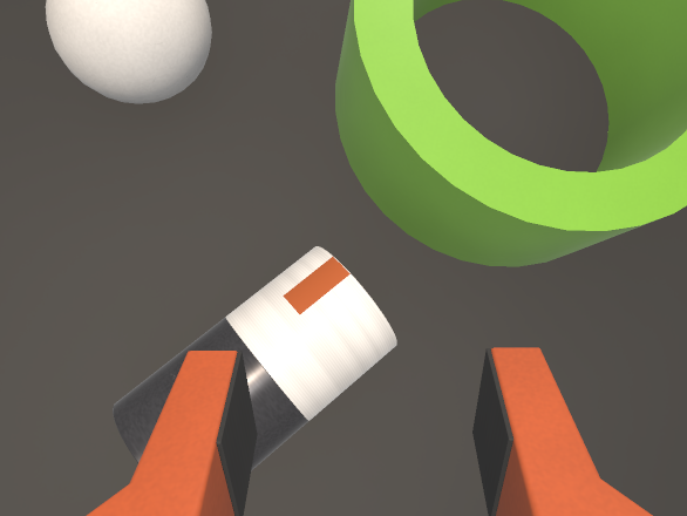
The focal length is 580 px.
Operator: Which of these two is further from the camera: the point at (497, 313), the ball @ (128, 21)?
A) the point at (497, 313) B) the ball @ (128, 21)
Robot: A) the point at (497, 313)
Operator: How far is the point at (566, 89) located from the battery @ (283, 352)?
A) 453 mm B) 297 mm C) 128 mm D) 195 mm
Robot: C) 128 mm
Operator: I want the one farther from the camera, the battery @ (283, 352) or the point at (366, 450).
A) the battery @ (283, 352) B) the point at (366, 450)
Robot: B) the point at (366, 450)
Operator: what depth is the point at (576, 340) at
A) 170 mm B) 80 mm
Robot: A) 170 mm
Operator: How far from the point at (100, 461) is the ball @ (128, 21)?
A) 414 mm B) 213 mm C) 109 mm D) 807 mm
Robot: C) 109 mm
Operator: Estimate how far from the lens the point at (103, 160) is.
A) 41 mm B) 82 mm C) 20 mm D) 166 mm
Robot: D) 166 mm
